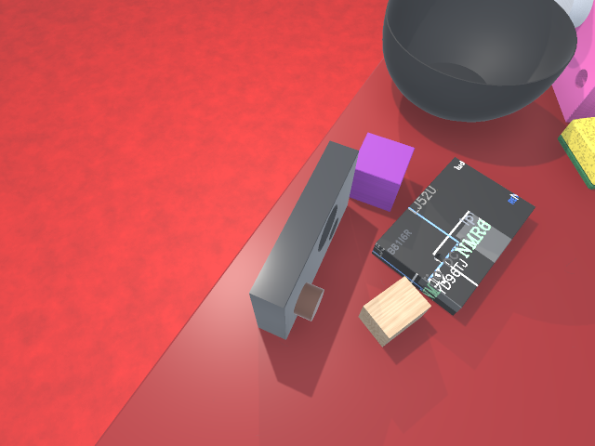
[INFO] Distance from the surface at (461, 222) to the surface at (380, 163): 9 centimeters
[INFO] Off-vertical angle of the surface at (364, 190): 0 deg
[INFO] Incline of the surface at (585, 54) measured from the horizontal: 90 deg
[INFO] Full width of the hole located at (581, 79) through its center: 2 centimeters
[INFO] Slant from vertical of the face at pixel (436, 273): 90 deg
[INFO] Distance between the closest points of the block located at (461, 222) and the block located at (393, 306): 1 centimeter
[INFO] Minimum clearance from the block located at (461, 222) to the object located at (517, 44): 4 centimeters
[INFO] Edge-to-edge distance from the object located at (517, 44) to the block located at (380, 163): 5 centimeters
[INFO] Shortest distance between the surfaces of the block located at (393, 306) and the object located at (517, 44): 17 centimeters
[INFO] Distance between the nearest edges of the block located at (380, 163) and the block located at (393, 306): 8 centimeters
